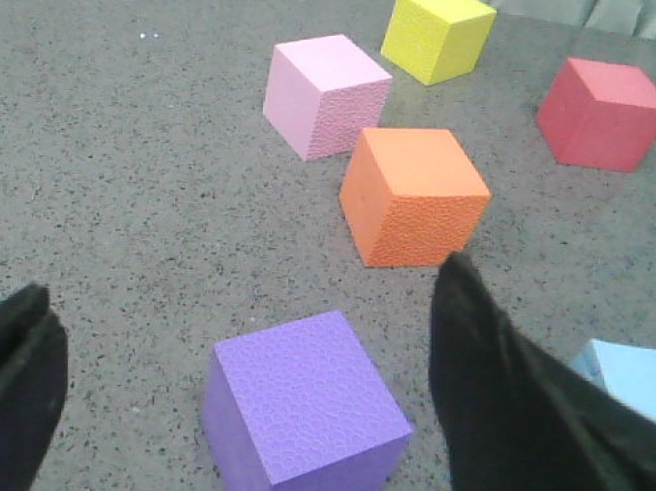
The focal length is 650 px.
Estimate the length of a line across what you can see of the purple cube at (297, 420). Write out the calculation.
Actual size ≈ 8.3 cm
Endpoints: (212, 455), (386, 385)
Size in pixels = √((386 - 212)² + (455 - 385)²) = 188 px
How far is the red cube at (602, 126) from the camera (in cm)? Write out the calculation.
Actual size ≈ 8.1 cm
Endpoints: (597, 168), (611, 64)
Size in pixels = √((611 - 597)² + (168 - 64)²) = 105 px
Depth = focal length × actual size / size in pixels = 650 × 8.1 / 105 = 50.1 cm
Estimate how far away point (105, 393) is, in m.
0.304
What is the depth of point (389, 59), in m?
0.589
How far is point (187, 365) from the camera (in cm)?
32.2
